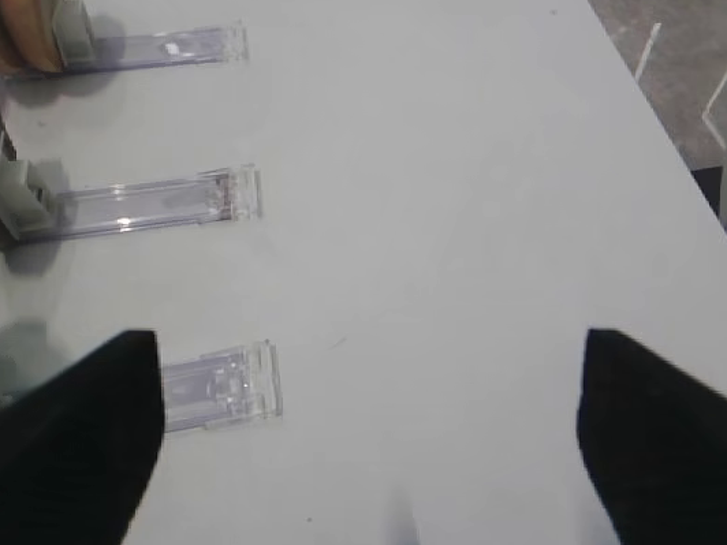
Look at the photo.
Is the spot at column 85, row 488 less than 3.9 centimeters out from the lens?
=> no
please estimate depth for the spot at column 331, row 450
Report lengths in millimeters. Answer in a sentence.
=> From the viewpoint of this photo, the spot at column 331, row 450 is 293 millimeters away.
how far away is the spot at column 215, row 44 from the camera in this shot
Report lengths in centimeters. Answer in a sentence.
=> The spot at column 215, row 44 lies at roughly 45.4 centimeters from the camera.
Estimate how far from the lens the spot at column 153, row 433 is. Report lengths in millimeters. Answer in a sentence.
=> The spot at column 153, row 433 is at a depth of 120 millimeters.
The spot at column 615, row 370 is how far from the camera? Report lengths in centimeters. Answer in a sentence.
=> The z-distance from the camera to the spot at column 615, row 370 is 10.7 centimeters.
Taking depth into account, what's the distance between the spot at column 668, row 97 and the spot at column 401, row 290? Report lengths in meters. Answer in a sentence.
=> Taking depth into account, the spot at column 668, row 97 and the spot at column 401, row 290 are 1.345 meters apart.
